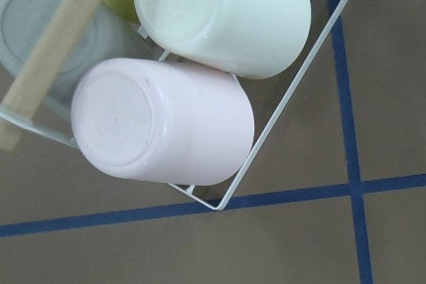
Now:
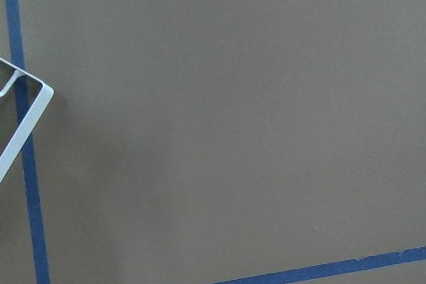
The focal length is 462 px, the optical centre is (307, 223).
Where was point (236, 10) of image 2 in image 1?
out of view
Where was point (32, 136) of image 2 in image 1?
[341, 17]
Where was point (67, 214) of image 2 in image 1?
[374, 93]
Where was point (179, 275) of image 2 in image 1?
out of view
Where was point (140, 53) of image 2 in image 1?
out of view
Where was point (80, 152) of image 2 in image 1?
[387, 34]
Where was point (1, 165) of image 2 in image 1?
[316, 44]
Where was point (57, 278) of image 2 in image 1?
[364, 151]
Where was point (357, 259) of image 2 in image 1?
out of view
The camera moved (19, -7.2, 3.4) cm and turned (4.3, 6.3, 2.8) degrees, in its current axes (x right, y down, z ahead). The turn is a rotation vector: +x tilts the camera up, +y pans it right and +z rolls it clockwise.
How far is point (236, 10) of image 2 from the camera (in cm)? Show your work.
Match in image 1: out of view, so can't triangulate
Depth by eye ~ 36.9 cm
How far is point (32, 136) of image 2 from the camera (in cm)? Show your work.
Match in image 1: (341, 17)
Lens distortion: small
Without the rotation = (341, 17) rotated by (-4.3, -6.3, -2.8) degrees = (281, 57)
Shift in x = 281 - 32 = 249 px
Pixels from centre = 281 - 307 = -26 px
Depth = (focal length * move right - pixels from centre * move ahead) / shift = (462 * 19 - (-26) * 3.4) / 249 = (8778 - (-88.4)) / 249 = 8866.4 / 249 = 35.6 cm
